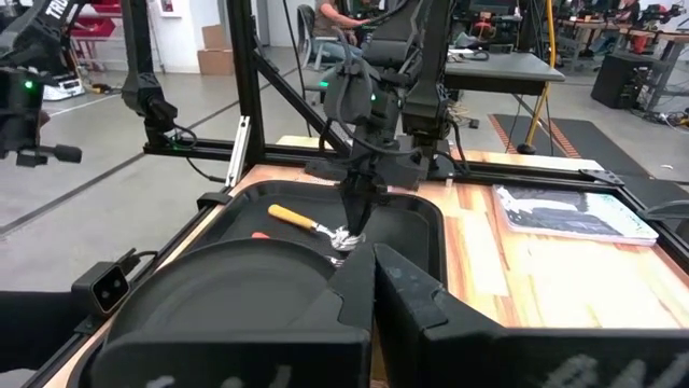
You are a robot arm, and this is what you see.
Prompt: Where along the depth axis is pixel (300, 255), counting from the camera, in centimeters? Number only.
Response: 45.5

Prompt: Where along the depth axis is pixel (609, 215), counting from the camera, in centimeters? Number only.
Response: 58.2

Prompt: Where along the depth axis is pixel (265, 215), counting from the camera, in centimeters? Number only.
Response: 59.0

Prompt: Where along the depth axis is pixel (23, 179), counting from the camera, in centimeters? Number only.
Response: 245.8

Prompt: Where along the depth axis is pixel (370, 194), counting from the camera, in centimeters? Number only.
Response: 49.4

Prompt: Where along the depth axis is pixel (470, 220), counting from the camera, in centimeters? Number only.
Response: 57.9

